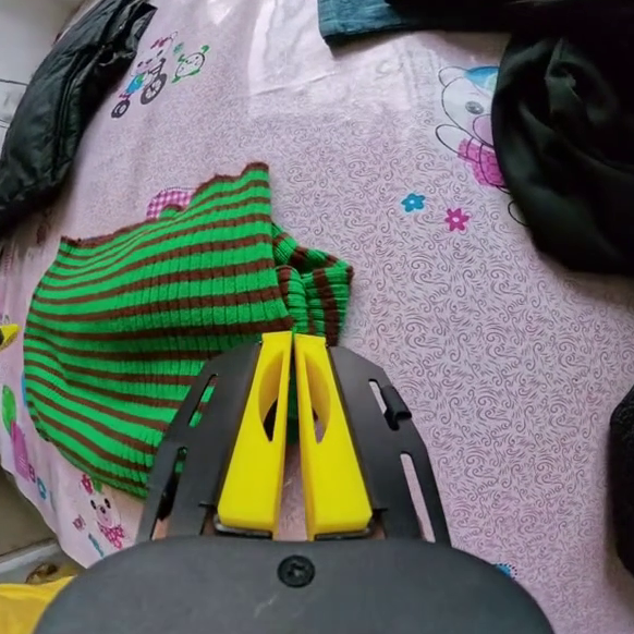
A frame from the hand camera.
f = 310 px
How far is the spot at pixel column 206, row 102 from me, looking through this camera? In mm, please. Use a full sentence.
By my estimate, the spot at pixel column 206, row 102 is 259 millimetres from the camera.
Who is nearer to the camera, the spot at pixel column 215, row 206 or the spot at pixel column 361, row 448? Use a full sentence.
Out of the spot at pixel column 215, row 206 and the spot at pixel column 361, row 448, closest to the camera is the spot at pixel column 361, row 448.
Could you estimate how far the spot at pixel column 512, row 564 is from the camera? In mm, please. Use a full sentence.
The z-distance from the camera to the spot at pixel column 512, row 564 is 137 millimetres.
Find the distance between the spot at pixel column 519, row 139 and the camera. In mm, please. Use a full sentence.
In camera coordinates, the spot at pixel column 519, row 139 has a depth of 149 millimetres.
